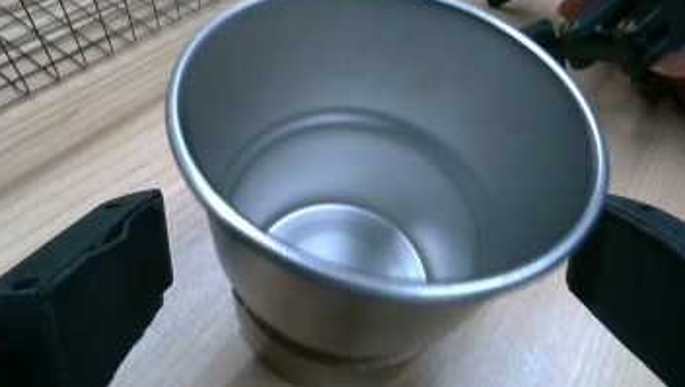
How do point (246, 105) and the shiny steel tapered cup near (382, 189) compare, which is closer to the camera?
Point (246, 105)

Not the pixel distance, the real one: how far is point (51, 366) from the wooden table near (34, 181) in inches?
~4.8 inches

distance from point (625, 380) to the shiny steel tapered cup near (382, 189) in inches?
~3.9 inches

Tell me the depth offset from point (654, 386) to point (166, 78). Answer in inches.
~1.9 inches

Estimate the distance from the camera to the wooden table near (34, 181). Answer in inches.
~5.9 inches

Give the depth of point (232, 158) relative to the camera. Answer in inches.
~4.2 inches

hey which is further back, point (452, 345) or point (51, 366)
Point (452, 345)

